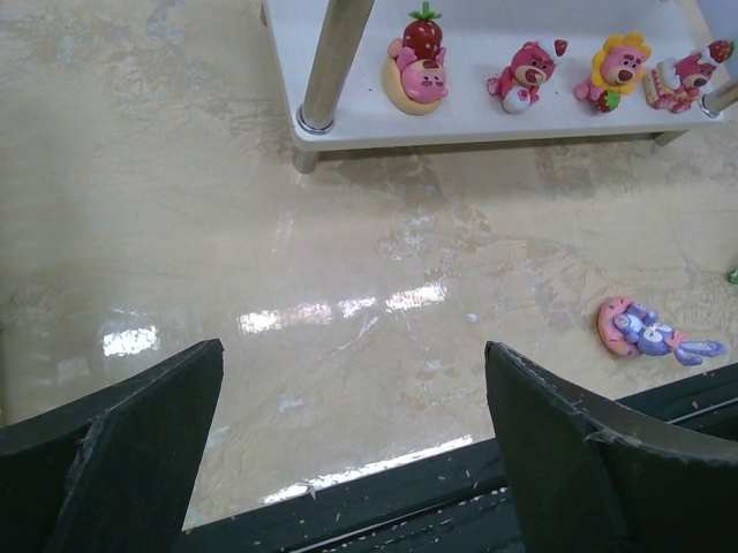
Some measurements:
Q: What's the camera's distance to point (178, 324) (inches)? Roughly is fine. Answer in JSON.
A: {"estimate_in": 14}
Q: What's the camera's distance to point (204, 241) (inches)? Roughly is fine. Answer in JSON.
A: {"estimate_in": 14}
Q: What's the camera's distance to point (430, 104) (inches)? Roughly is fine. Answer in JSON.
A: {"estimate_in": 15}
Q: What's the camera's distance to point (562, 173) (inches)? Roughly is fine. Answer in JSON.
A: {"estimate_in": 20}
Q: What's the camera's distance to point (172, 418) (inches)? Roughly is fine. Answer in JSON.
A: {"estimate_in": 4}
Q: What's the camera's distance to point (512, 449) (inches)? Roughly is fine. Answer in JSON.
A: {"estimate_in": 5}
